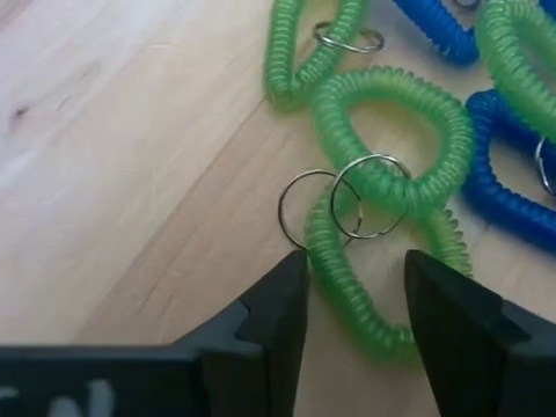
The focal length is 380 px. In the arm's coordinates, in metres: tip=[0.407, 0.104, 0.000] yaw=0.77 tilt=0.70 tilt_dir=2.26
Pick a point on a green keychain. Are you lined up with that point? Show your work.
Green keychain: at (343, 272)
Spot straight below the gripper: (350, 273)
Error right in the picture ≈ -0.003 m
Error up in the picture ≈ 0.000 m
Picture right, in the arm's axes = (cos(yaw), sin(yaw)) = (cos(0.77), sin(0.77)) = (0.718, 0.696)
Picture up, in the arm's axes = (-sin(yaw), cos(yaw)) = (-0.696, 0.718)
Move = error right · picture right + error up · picture up = -0.003 · (0.718, 0.696) + 0.000 · (-0.696, 0.718) = (-0.002, -0.002) m
Target = tip + move = (0.407, 0.104) + (-0.002, -0.002) = (0.405, 0.102) m
Distance to move = √((-0.002)² + (-0.002)²) = 0.003 m
Lined up (within 0.02 m)? 0.003 < 0.02, so yes
